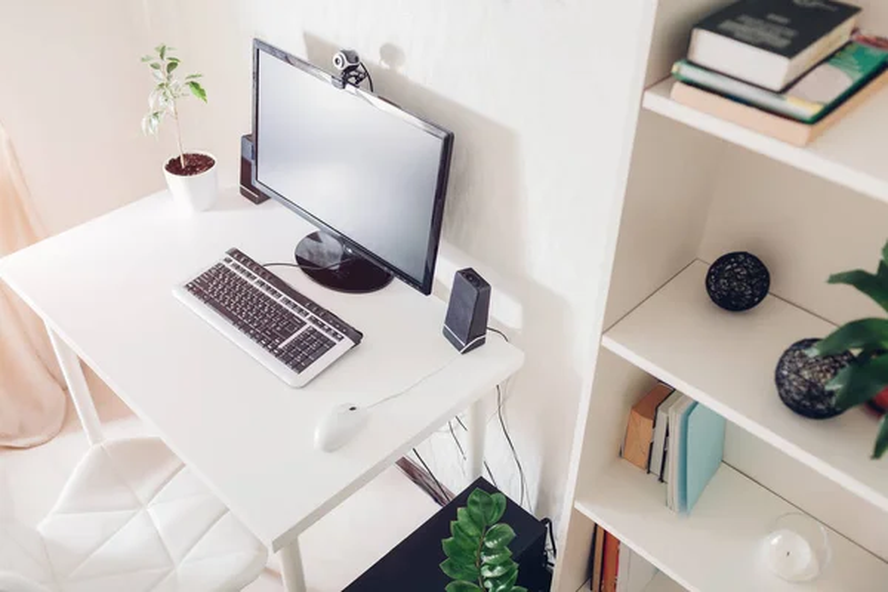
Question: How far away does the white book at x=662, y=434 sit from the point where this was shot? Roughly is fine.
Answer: Estimated at 2.3 m.

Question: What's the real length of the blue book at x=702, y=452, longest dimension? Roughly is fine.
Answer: Roughly 0.2 m.

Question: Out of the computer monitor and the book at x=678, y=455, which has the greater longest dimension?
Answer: The computer monitor is the larger one.

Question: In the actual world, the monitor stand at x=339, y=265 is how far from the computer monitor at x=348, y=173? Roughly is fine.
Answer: Just about 0.2 m.

